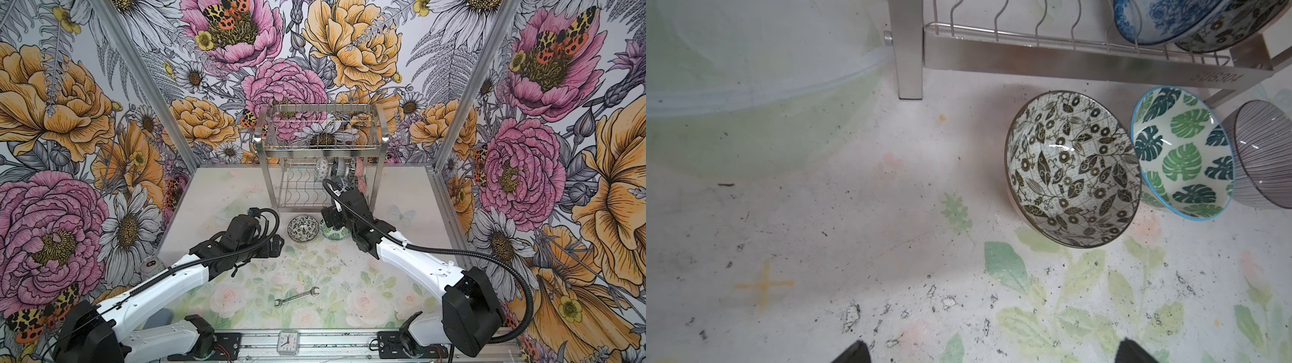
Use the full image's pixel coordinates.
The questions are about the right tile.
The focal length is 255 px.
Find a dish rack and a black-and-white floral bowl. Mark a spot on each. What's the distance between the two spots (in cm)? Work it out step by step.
Dish rack: pixel (1113, 64), depth ≈ 22.2 cm
Black-and-white floral bowl: pixel (1071, 167), depth ≈ 24.6 cm
Gap in the image plane ≈ 8.5 cm
Depth gap = 24.6 − 22.2 = 2.4 cm
Straight-line distance = √(gap in the image plane² + depth gap²) = √(8.5² + 2.4²) = 8.8 cm
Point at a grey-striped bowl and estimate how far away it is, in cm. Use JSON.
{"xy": [1270, 155], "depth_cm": 29.8}
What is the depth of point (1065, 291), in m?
0.234
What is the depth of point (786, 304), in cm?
17.6
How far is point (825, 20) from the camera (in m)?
0.222
